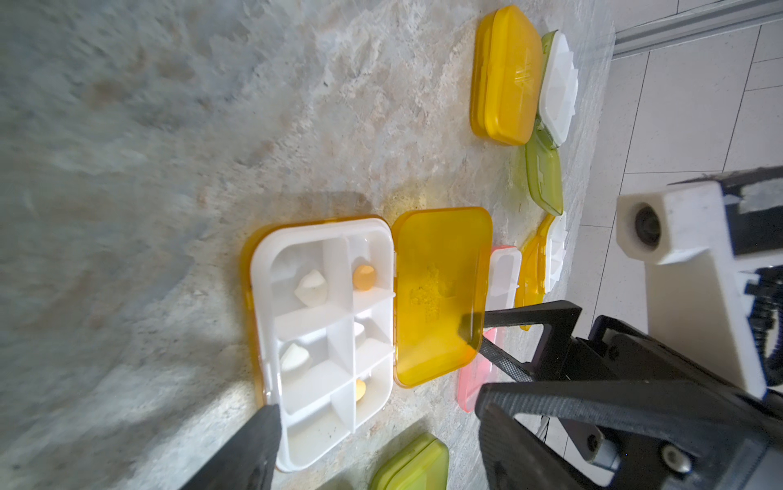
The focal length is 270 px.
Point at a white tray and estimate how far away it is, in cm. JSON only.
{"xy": [322, 414], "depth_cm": 12.5}
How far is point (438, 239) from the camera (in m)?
0.161
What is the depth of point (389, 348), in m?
0.135
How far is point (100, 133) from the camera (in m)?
0.065
